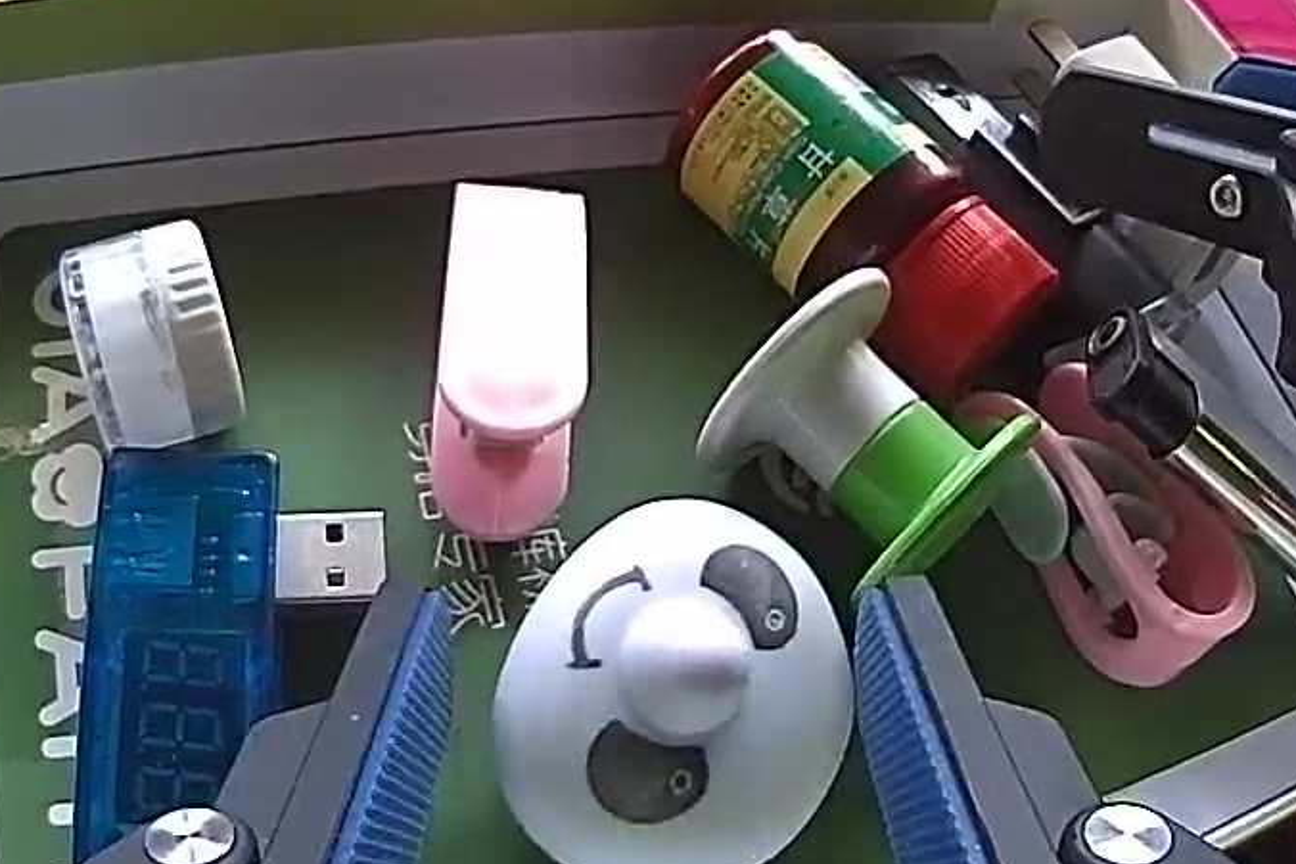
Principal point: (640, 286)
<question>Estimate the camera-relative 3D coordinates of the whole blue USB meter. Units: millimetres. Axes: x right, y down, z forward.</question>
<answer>[-50, 35, 116]</answer>
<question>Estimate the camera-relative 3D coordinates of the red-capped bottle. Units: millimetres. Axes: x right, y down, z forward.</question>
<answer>[25, -15, 160]</answer>
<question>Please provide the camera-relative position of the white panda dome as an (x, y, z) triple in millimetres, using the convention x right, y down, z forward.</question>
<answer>[3, 37, 108]</answer>
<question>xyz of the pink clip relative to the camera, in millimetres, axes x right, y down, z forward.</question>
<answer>[-15, 7, 135]</answer>
